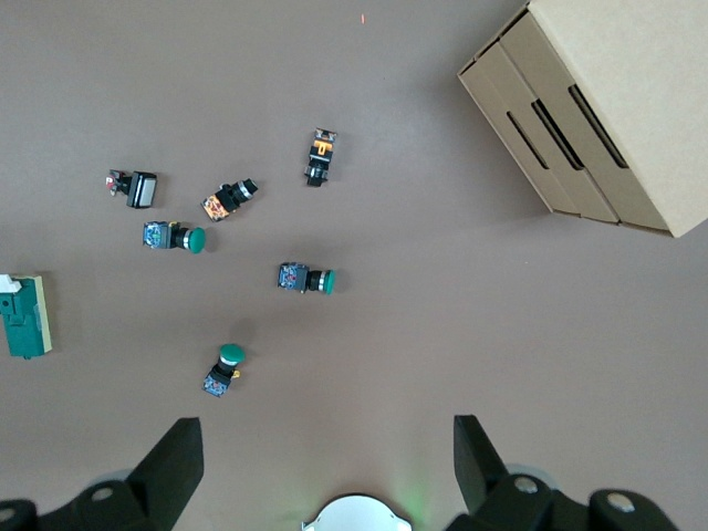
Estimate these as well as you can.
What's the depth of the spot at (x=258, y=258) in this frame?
64 cm.
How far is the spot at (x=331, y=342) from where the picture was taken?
67 cm.
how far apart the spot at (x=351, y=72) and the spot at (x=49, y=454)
78 cm.
